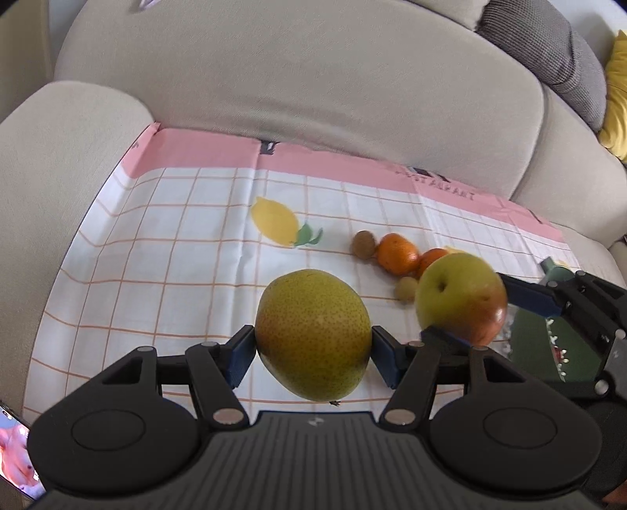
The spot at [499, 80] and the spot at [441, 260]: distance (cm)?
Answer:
50.5 cm
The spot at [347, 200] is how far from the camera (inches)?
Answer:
14.1 in
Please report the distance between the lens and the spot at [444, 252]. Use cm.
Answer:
28.4 cm
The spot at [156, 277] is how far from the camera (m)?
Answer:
0.250 m
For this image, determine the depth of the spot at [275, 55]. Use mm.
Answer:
360 mm
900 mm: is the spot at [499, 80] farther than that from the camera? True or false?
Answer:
false
